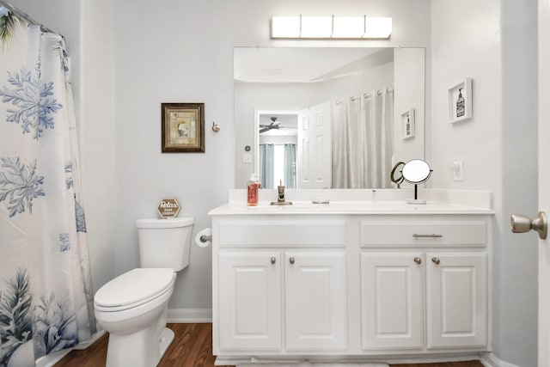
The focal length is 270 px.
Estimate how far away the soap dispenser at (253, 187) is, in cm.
184.9
